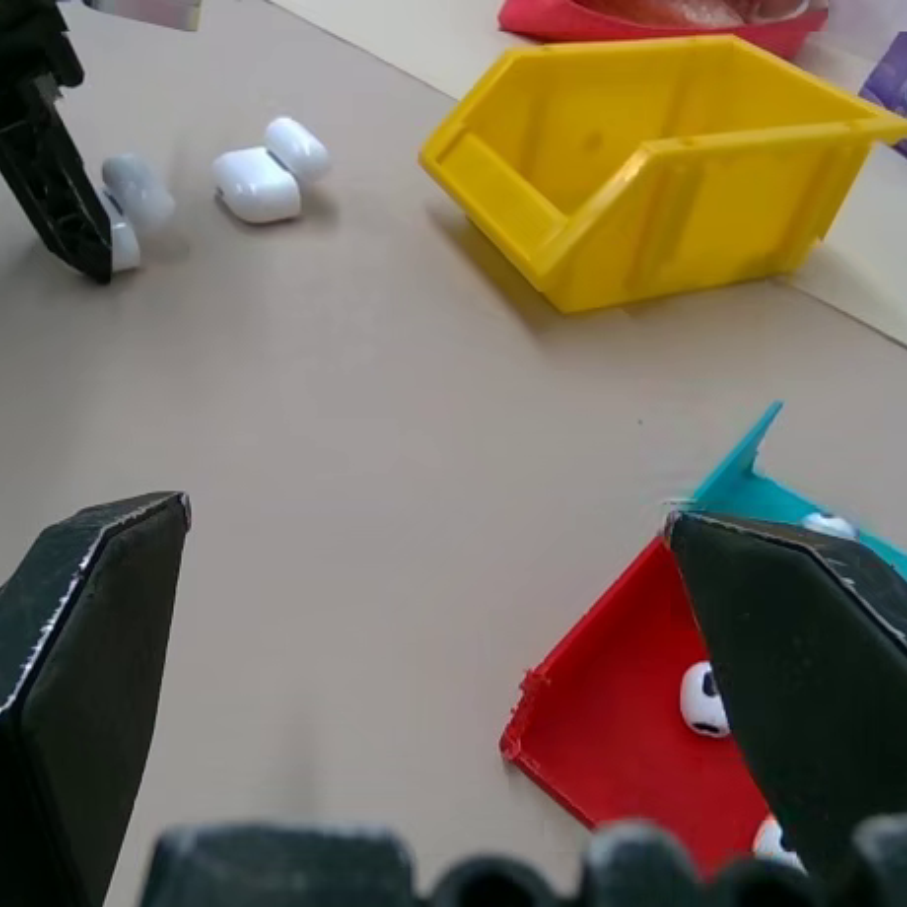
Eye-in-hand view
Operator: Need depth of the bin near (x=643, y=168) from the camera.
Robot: 28.7 centimetres or so.
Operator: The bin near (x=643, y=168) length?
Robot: It comes to about 19.6 centimetres.
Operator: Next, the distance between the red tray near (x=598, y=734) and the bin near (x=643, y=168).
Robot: Estimated: 20.5 centimetres.
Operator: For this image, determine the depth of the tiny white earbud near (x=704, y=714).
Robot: Approximately 19.2 centimetres.
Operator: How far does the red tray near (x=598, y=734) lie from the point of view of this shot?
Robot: Around 19.6 centimetres.
